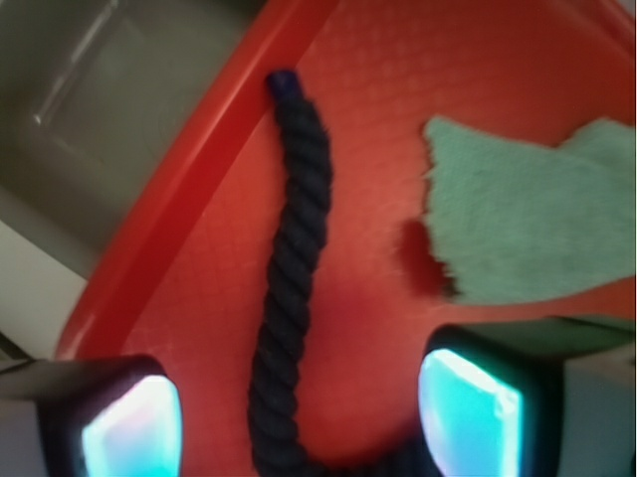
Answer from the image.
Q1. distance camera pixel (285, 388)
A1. 10.9 cm

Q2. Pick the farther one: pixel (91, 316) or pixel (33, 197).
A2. pixel (33, 197)

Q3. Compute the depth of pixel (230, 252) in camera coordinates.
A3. 12.3 cm

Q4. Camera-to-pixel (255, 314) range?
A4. 12.2 cm

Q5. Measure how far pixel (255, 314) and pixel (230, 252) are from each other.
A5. 2.5 cm

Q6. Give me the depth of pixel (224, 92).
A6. 11.0 cm

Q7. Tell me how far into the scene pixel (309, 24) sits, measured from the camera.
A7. 12.0 cm

